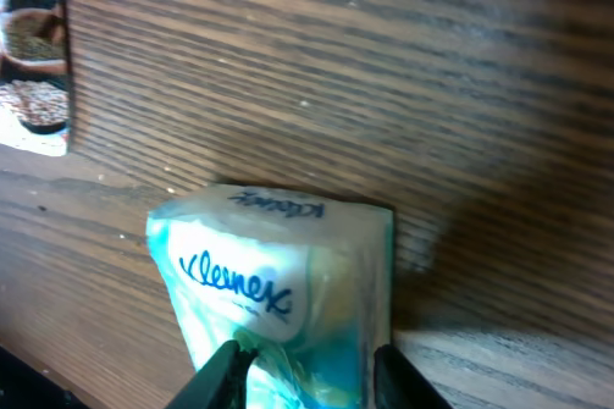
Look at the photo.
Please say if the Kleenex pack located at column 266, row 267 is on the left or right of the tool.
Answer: Left
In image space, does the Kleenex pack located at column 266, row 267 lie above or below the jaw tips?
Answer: Above
